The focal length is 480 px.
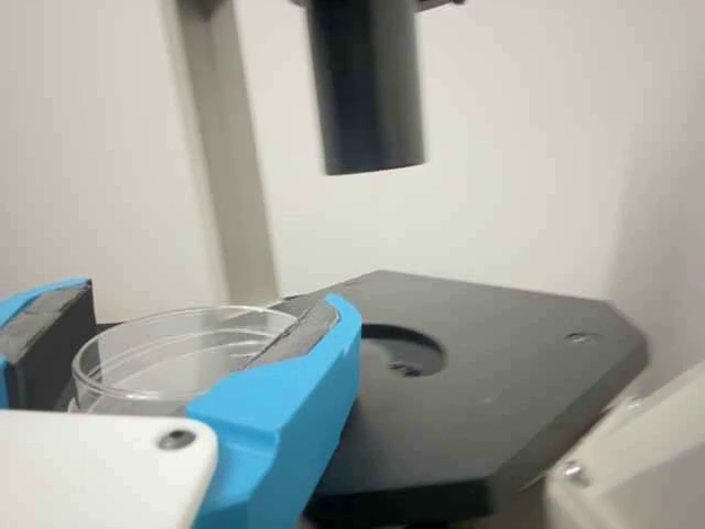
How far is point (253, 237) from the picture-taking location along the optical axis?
30.0 cm

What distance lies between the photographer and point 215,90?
0.272 meters

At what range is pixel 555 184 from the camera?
0.424 metres

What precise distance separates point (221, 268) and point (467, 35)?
31.0 cm

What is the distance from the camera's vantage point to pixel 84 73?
2.530ft

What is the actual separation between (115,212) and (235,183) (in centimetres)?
66.3

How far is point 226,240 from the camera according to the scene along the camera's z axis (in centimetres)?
28.9

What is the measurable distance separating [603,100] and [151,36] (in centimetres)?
67.7

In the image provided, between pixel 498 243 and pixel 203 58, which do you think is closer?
pixel 203 58

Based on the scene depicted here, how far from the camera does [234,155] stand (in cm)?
28.4

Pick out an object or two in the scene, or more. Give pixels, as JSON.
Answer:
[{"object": "dark tube", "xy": [364, 83]}]

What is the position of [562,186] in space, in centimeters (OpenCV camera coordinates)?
(18.7, -6.9, 42.1)

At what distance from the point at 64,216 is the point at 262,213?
27.70 inches

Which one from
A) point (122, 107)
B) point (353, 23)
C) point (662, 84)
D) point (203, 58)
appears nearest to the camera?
point (353, 23)

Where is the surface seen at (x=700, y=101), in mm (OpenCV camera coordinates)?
(251, -117, 345)

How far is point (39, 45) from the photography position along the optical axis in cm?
75.2

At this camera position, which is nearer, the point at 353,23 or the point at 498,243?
the point at 353,23

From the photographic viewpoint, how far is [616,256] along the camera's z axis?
405mm
